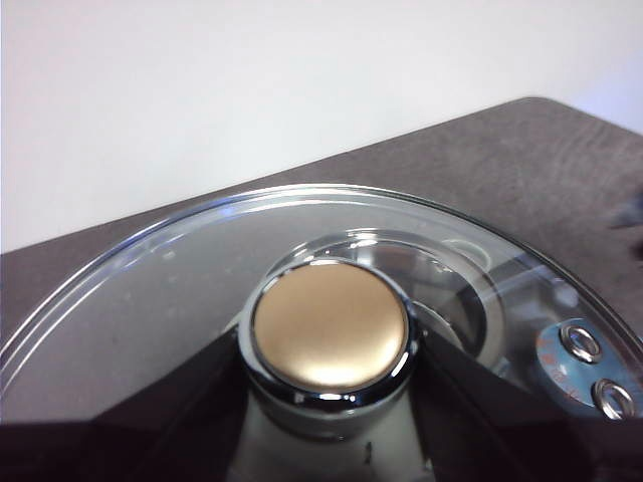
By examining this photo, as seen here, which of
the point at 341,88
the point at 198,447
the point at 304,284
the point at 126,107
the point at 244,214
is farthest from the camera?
the point at 341,88

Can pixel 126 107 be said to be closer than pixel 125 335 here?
No

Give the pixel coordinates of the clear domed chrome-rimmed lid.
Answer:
[181,300]

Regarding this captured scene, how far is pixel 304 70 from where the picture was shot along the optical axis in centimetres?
81.1

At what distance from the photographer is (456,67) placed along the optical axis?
37.74 inches

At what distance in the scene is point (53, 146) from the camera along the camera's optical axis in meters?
0.702

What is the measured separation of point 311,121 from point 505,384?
832mm

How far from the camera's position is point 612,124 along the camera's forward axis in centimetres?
95.6

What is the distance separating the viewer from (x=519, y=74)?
105.3cm

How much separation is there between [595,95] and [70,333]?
4.605 feet

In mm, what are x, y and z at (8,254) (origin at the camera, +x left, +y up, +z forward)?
(544, -22, 777)

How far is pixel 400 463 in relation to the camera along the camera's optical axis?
10.8cm

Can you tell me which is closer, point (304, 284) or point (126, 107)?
point (304, 284)

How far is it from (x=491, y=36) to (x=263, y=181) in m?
0.563

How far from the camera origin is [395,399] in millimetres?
96

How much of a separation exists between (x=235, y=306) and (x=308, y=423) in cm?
8.8

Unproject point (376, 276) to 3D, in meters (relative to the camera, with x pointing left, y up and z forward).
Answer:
(-0.012, -0.009, 0.111)

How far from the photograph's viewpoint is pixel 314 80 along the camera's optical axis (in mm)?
832
